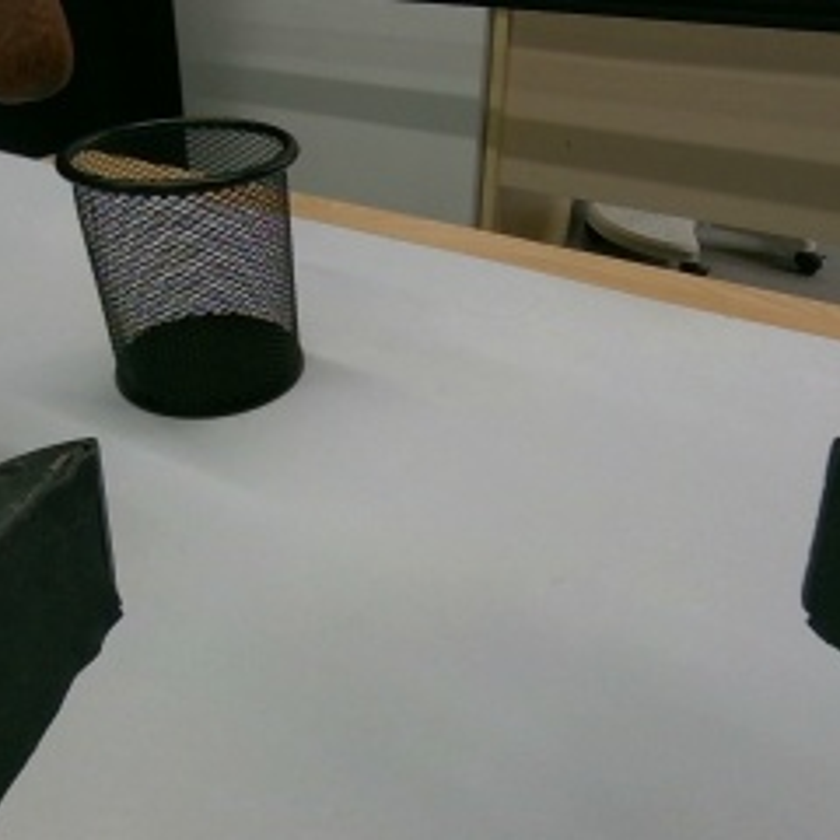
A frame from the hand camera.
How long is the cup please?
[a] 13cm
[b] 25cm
[a]
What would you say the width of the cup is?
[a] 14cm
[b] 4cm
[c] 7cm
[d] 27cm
[c]
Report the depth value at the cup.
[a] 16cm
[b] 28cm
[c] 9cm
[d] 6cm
[b]
